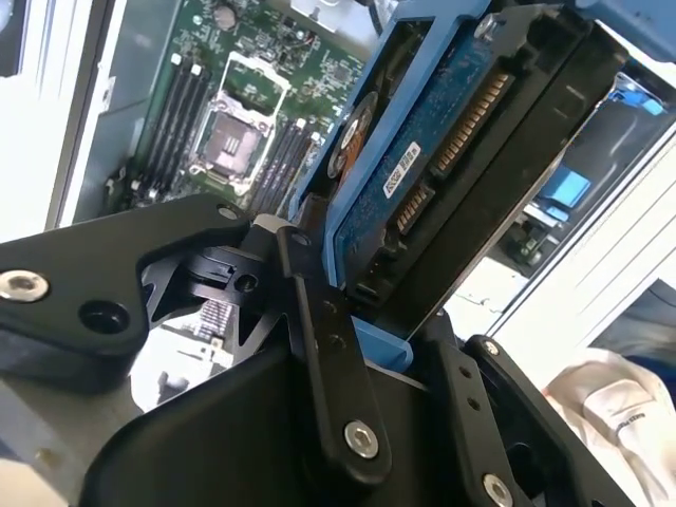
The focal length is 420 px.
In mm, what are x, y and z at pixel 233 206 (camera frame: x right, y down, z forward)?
(-27, -13, 108)

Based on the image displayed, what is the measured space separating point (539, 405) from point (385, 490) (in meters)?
0.053

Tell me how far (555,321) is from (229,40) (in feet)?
1.911

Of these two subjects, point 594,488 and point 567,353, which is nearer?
point 594,488

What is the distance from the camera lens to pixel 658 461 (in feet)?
2.588

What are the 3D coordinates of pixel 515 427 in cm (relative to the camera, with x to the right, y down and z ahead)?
(4.2, 4.1, 9.9)

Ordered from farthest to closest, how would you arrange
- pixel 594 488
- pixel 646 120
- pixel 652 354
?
1. pixel 652 354
2. pixel 646 120
3. pixel 594 488

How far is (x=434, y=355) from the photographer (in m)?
0.100

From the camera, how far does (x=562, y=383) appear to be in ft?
3.122

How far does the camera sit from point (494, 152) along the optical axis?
0.284 ft

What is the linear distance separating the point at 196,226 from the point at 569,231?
37.0 cm

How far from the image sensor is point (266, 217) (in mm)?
120

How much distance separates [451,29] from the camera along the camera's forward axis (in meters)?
0.104

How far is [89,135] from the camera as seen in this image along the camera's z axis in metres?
0.314

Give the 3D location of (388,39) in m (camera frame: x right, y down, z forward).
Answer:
(0.020, -0.086, 0.163)

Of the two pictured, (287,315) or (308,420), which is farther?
(287,315)

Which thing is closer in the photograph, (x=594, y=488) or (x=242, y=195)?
(x=594, y=488)

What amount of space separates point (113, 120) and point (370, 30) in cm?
26.0

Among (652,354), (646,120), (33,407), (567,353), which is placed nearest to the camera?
(33,407)

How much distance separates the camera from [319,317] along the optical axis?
84 millimetres

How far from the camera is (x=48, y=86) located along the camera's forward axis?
1.484 feet

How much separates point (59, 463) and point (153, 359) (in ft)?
2.133

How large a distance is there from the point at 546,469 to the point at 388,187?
0.241 feet
